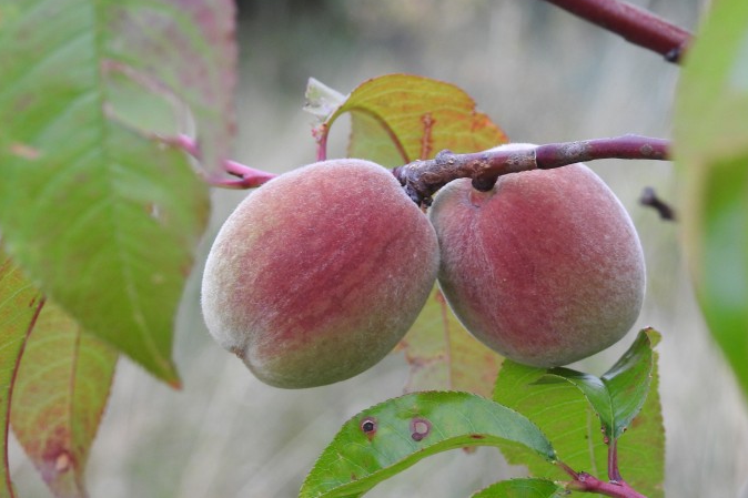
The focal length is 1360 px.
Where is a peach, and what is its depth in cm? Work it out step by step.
Location: (320, 274)
Edge pixels: (224, 347), (408, 199)
Apparent size = sqrt((408 - 224)**2 + (347 - 199)**2) = 236 px
True size ~ 5.4 cm
Distance = focal length * true size / apparent size = 1360 * 5.4 / 236 = 31.1 cm
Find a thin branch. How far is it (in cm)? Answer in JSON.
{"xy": [572, 154], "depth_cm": 28.0}
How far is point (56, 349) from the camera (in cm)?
35.1
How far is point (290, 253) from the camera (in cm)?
30.5
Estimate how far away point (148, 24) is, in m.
0.226
